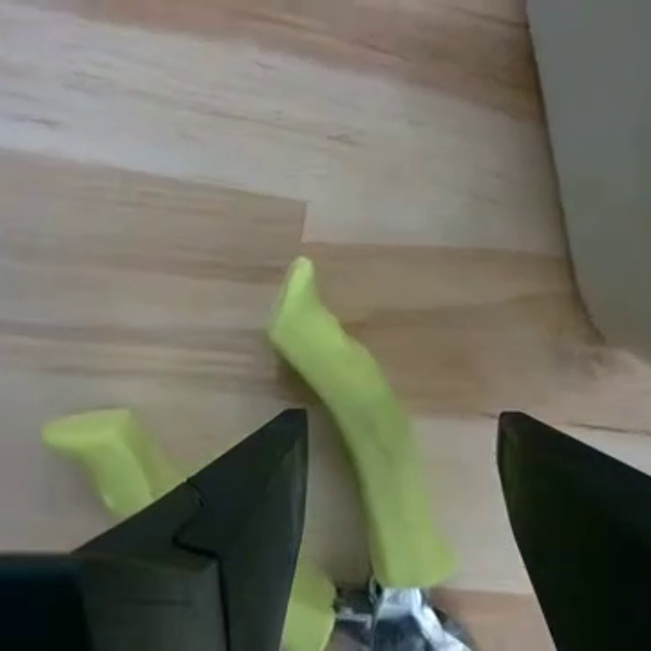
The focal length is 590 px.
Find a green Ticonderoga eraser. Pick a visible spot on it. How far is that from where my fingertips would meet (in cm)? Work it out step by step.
Where the fingertips would meet: pixel (404, 433), depth ≈ 11.0 cm
Green Ticonderoga eraser: pixel (411, 552), depth ≈ 13.1 cm
Ahead = object depth - fingertip depth = 13.1 - 11.0 = 2.1 cm
Right of the fingertips ≈ 0.4 cm
Down from the fingertips ≈ 3.1 cm
Total distance = √(ahead² + right² + down²) = √(2.1² + 0.4² + 3.1²) = 3.8 cm
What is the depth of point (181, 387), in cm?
13.0
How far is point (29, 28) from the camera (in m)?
0.111
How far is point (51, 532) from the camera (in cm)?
13.4
